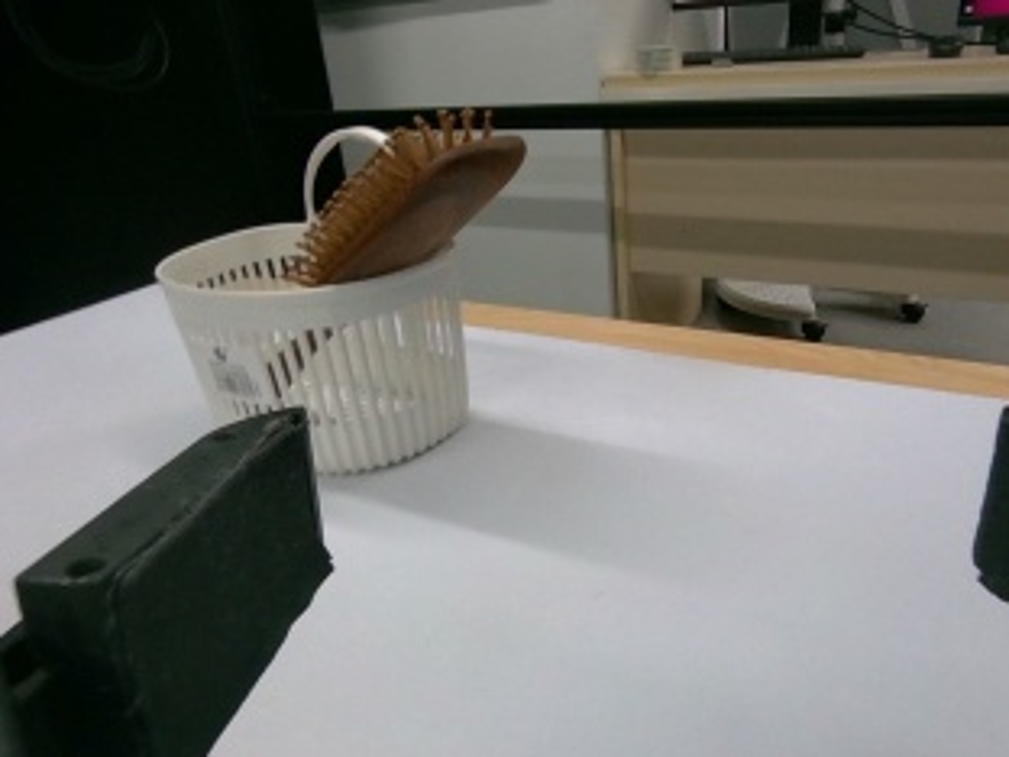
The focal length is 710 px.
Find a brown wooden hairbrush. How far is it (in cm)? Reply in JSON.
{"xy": [402, 205], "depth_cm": 27.9}
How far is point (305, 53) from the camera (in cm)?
145.2
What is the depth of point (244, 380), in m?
0.333
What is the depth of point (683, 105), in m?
1.096
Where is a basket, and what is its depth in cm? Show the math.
Location: (350, 347)
Endpoints: (191, 361), (461, 334)
Size in the image = √((461 − 191)² + (361 − 334)²) = 271 px
Real size ≈ 13.2 cm
Depth = focal length × real size / size in the image = 710 × 13.2 / 271 = 34.6 cm
